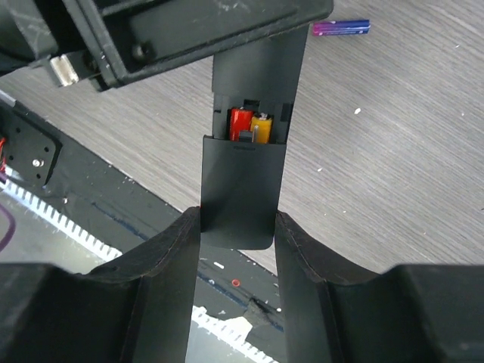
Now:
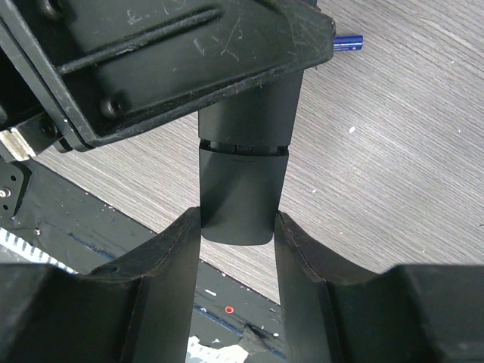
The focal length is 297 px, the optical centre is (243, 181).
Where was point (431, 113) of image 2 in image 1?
[435, 96]
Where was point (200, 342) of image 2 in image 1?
[207, 313]
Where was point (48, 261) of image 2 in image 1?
[73, 228]
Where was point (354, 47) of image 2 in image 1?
[361, 31]
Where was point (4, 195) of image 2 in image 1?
[37, 165]
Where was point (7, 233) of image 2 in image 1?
[38, 200]
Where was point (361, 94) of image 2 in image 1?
[367, 77]
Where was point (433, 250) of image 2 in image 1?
[434, 232]
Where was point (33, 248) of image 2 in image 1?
[60, 215]
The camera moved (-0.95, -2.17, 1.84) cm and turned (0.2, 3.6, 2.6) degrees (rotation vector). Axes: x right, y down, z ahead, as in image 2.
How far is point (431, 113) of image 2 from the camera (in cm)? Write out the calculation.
Match in image 1: (435, 96)
Lens distortion: small
Without the rotation = (435, 96) rotated by (-0.2, -3.6, -2.6) degrees = (406, 92)
Disparity in x = 406 − 431 = -25 px
Pixels from centre = 406 − 243 = 163 px
Depth = (focal length × move right − pixels from centre × move ahead) / disparity = (297 × (-0.95) − 163 × 1.84) / (-25) = (-282.15 − 299.92) / (-25) = -582.07 / (-25) = 23.3 cm
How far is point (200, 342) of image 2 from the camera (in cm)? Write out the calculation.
Match in image 1: (207, 313)
Lens distortion: small
Without the rotation = (207, 313) rotated by (-0.2, -3.6, -2.6) degrees = (194, 317)
Disparity in y = 317 − 342 = -25 px
Pixels from centre = 317 − 181 = 136 px
Depth = (focal length × move down − pixels from centre × move ahead) / disparity = (297 × (-2.17) − 136 × 1.84) / (-25) = (-644.49 − 250.24) / (-25) = -894.73 / (-25) = 35.8 cm
